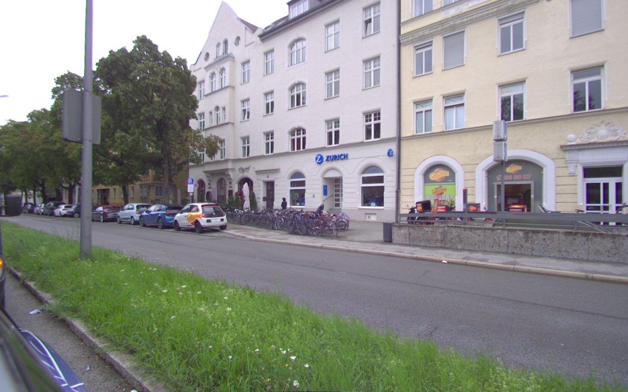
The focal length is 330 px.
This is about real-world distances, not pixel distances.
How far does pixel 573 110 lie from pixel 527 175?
3371 millimetres

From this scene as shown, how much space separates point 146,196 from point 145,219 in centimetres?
2651

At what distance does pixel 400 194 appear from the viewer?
20.2 metres

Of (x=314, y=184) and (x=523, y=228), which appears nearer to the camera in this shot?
(x=523, y=228)

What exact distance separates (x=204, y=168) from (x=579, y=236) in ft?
104

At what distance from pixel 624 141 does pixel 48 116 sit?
53140mm

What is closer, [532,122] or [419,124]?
[532,122]

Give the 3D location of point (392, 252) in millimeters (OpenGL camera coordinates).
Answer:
(2598, -1735, -10091)

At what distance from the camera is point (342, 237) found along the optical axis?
47.0 feet

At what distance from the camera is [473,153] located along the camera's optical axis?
57.6 feet

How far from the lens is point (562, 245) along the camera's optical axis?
8.43 m

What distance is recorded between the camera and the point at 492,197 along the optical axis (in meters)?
17.3

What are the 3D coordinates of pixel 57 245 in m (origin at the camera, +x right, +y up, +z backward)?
(-5.99, -1.17, -7.75)

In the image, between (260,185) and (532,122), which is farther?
(260,185)

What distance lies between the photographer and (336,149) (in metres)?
23.6

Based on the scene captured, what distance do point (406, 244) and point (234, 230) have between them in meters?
10.5

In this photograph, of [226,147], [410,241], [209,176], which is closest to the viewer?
[410,241]

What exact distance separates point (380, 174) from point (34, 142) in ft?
121

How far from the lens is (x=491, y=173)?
56.9 feet

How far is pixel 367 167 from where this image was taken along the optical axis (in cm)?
2210

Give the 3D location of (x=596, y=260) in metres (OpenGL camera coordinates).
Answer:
(7.00, -1.56, -7.94)

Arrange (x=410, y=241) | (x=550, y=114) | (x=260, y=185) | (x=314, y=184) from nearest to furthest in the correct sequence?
(x=410, y=241) → (x=550, y=114) → (x=314, y=184) → (x=260, y=185)

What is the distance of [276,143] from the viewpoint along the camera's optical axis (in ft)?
91.5
